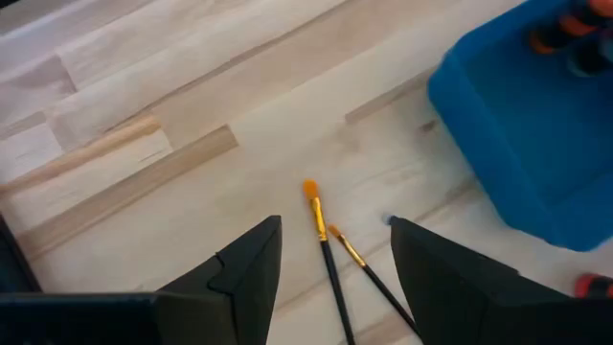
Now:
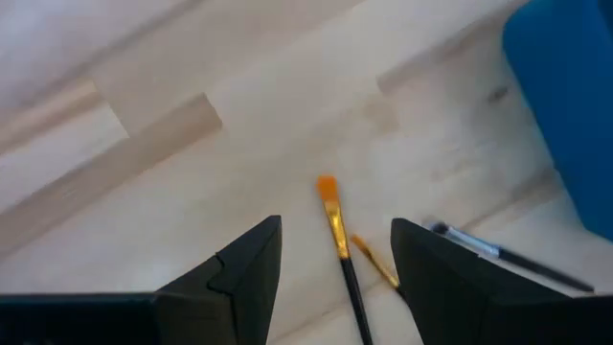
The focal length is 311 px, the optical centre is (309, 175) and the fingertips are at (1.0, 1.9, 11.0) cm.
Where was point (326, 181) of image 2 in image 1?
[310, 184]
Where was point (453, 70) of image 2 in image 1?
[397, 110]
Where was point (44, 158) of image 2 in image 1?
[114, 166]
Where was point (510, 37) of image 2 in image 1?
[433, 90]
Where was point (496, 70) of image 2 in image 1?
[426, 110]
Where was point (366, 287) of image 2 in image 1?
[341, 268]
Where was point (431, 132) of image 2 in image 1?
[383, 152]
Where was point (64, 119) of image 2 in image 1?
[132, 139]
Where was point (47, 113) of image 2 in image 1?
[121, 135]
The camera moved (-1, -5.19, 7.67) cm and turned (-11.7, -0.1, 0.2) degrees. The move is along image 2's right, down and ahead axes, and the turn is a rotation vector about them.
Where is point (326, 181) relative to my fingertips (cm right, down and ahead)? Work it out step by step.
Match in image 1: (310, 184)
Lens distortion: small
With the camera's turn undone = (310, 184) rotated by (11.7, 0.1, -0.2) degrees = (310, 120)
Shift in y = 120 - 181 = -61 px
Pixels from centre = 120 - 175 = -55 px
Depth = (focal length * move down - pixels from centre * move ahead) / shift = (311 * (-5.19) - (-55) * 7.67) / (-61) = (-1614.09 - (-421.85)) / (-61) = -1192.24 / (-61) = 19.5 cm
Right of the camera = (x - centre x) * depth / focal length = (326 - 309) * 19.5 / 311 = 1.1 cm
Down from the camera = (y - centre y) * depth / focal length = (181 - 175) * 19.5 / 311 = 0.4 cm
From the fingertips = (right, down, depth) - fingertips = (1.1, 0.4, 19.5) - (1.0, 1.9, 11.0) = (0.1, -1.5, 8.5) cm
Would the fingertips close on that exact spot? no
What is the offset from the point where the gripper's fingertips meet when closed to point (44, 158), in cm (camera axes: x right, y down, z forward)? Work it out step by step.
Match in image 1: (114, 166)
Lens distortion: small
With the camera's turn undone = (114, 166) rotated by (11.7, 0.1, -0.2) degrees = (109, 102)
Shift in x = 109 - 44 = 65 px
Pixels from centre = 109 - 309 = -200 px
Depth = (focal length * move right - pixels from centre * move ahead) / shift = (311 * (-1) - (-200) * 7.67) / 65 = (-311 - (-1534)) / 65 = 1223 / 65 = 18.8 cm
Right of the camera ≈ -16.2 cm
Down from the camera ≈ -1.0 cm
From the fingertips = (right, down, depth) - fingertips = (-16.2, -1.0, 18.8) - (1.0, 1.9, 11.0) = (-17.2, -2.9, 7.8) cm
Would the fingertips close on that exact spot? no
